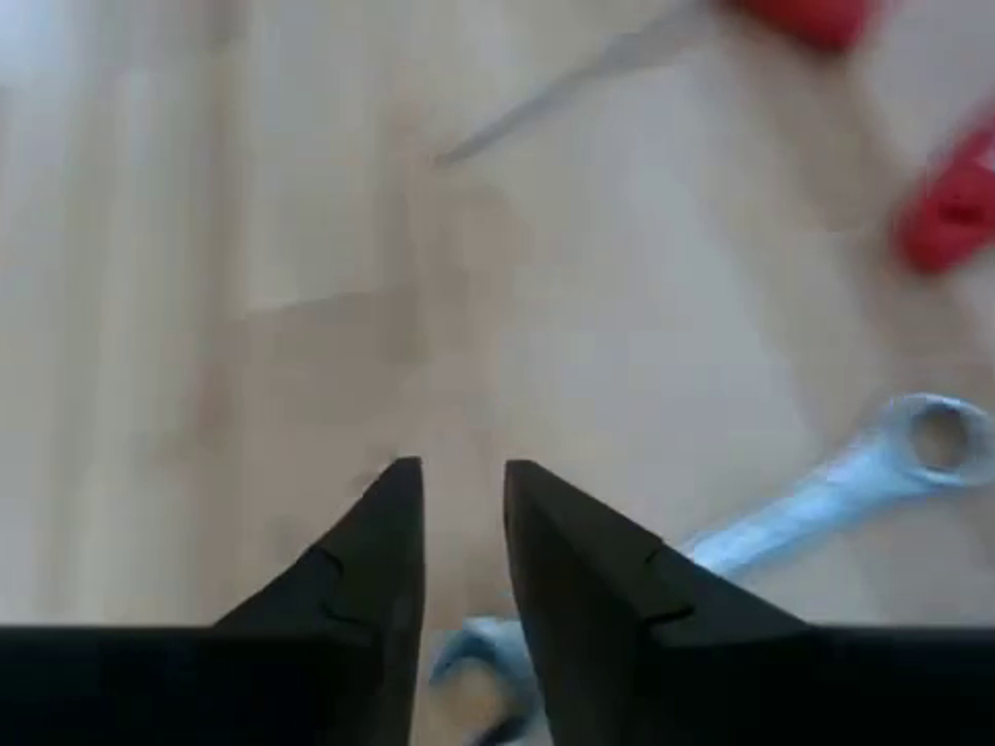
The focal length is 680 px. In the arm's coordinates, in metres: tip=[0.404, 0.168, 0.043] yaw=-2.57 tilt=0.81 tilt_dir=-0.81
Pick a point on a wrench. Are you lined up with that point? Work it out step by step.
Wrench: at (811, 498)
Going straight down, the gripper lands at: (492, 542)
Gap right in the picture: about 0.066 m
Gap up in the picture: about 0.007 m
Picture right, in the arm's axes = (cos(yaw), sin(yaw)) = (cos(-2.57), sin(-2.57)) = (-0.841, -0.541)
Picture up, in the arm's axes = (-sin(yaw), cos(yaw)) = (0.541, -0.841)
Move = gap right * picture right + gap up * picture up = 0.066 * (-0.841, -0.541) + 0.007 * (0.541, -0.841) = (-0.052, -0.042) m
Target = tip + move = (0.404, 0.168) + (-0.052, -0.042) = (0.352, 0.126) m
Distance to move = sqrt((-0.052)^2 + (-0.042)^2) = 0.067 m
Lined up (within 0.02 m)? 0.067 >= 0.02, so no
